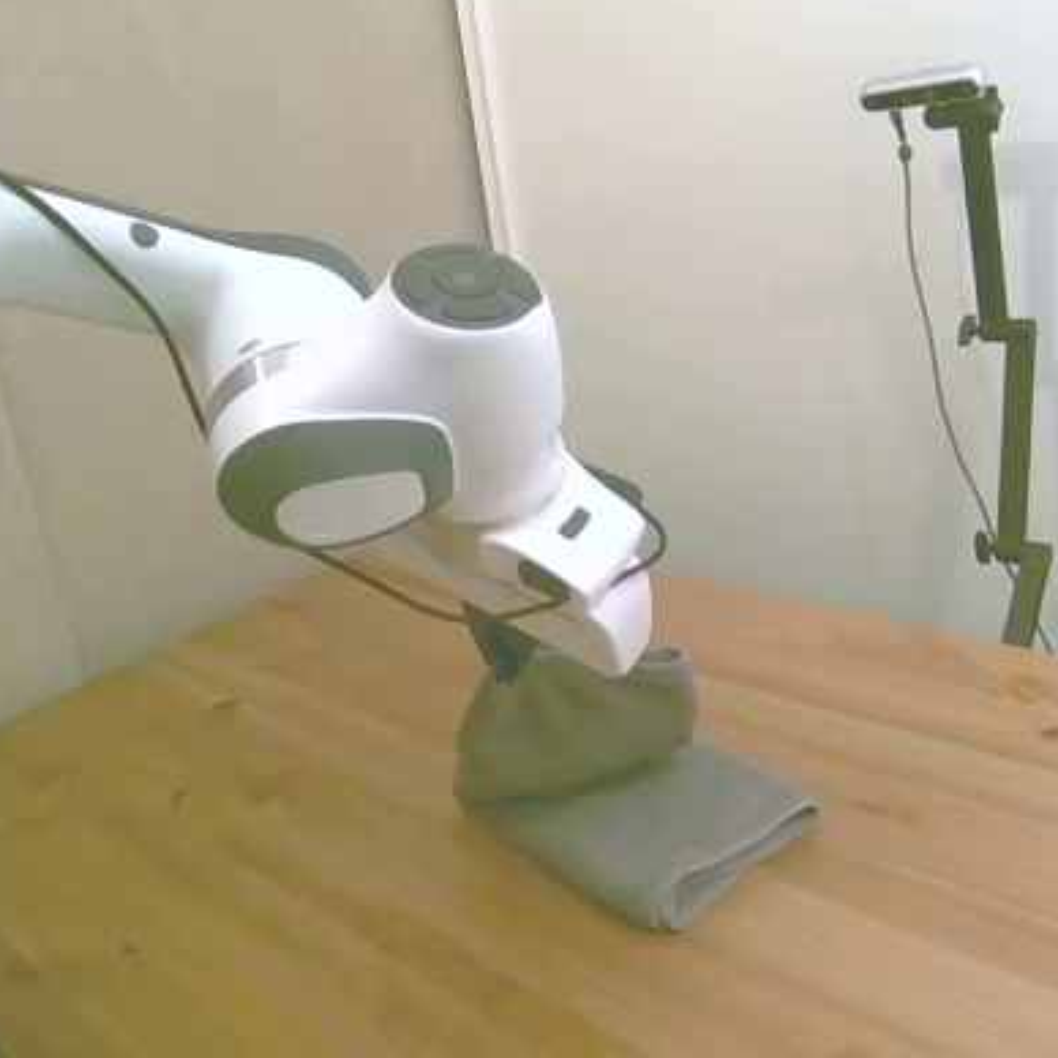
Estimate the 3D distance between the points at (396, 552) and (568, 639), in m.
0.131
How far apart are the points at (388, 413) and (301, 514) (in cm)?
6.3
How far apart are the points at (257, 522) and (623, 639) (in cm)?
21.5
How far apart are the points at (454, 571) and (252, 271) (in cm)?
22.3
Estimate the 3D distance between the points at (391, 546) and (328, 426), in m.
0.219
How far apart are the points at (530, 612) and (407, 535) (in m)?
0.093
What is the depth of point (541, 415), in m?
0.532
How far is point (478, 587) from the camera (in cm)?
66.0
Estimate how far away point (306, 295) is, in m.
0.549
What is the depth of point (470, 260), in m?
0.515
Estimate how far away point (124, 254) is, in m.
0.517
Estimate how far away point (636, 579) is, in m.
0.605
